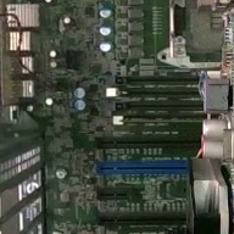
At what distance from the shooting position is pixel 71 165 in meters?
0.395

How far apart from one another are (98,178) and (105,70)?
0.284ft

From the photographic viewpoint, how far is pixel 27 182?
1.176 feet

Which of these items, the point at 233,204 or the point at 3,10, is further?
the point at 3,10

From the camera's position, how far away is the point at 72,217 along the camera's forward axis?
39.8cm

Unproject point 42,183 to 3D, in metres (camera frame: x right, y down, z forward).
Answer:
(-0.057, 0.052, 0.393)

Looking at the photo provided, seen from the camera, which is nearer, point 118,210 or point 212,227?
point 212,227

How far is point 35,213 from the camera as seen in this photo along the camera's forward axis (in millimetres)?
380

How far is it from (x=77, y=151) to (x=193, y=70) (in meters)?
0.113

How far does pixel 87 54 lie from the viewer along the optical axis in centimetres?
38.5

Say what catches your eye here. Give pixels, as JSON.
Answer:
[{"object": "gpu", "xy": [217, 104]}]

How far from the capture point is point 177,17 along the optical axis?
370 mm

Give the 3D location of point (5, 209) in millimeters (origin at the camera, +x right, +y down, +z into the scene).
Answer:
(-69, 58, 318)

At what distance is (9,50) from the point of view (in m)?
0.366

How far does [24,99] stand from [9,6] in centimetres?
7.1

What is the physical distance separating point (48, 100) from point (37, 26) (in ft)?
0.190

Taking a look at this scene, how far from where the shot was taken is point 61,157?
0.396 m

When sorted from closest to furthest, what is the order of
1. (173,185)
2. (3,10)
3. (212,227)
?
(212,227) < (3,10) < (173,185)
